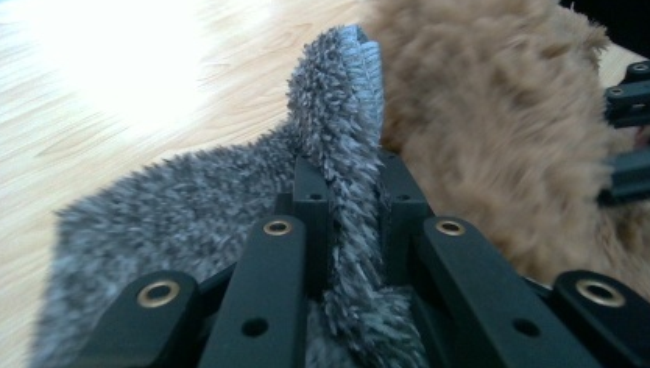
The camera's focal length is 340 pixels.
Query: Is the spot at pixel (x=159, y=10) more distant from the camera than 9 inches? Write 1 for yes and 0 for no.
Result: 1
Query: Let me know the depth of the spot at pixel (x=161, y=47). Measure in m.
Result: 0.306
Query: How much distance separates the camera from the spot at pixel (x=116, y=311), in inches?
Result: 2.2
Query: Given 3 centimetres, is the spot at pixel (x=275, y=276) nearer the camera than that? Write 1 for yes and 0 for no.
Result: 0
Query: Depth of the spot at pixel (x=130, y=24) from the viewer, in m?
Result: 0.322
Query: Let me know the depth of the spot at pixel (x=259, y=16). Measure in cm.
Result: 34.3
